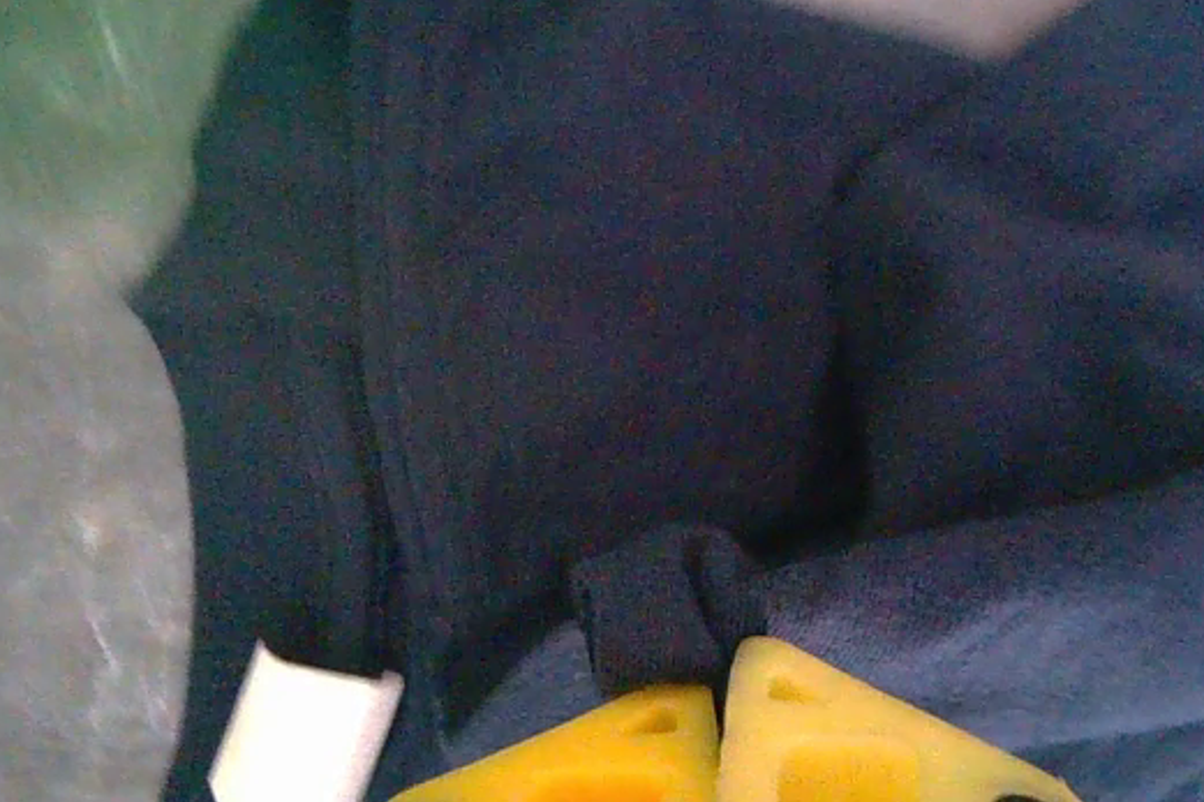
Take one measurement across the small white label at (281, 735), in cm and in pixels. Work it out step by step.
True size: about 2.3 cm
Opposite edges: (232, 718), (373, 769)
Size in the image = sqrt((373 - 232)^2 + (769 - 718)^2) = 150 px
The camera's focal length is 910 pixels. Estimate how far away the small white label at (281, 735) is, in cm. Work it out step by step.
Depth = focal length * true size / size in the image = 910 * 2.3 / 150 = 14.0 cm
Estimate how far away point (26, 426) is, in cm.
14.1
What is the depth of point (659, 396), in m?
0.15
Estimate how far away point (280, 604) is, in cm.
14.6
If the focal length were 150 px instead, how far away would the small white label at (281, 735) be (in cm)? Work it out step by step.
Depth = focal length * true size / size in the image = 150 * 2.3 / 150 = 2.3 cm
